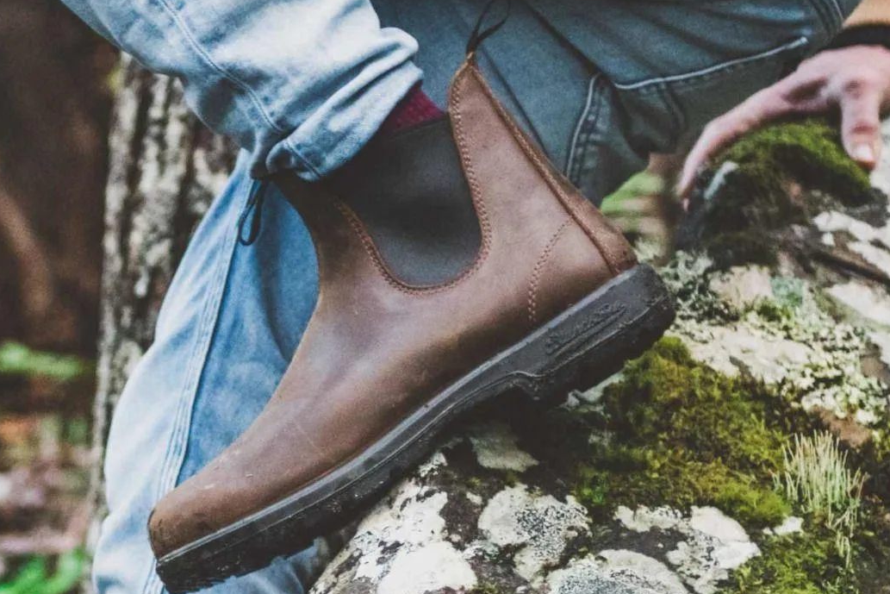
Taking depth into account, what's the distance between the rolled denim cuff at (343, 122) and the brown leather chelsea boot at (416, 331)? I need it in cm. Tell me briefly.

approx 11.3 centimeters

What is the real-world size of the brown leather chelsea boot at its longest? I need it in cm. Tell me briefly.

Maybe 29.1 centimeters.

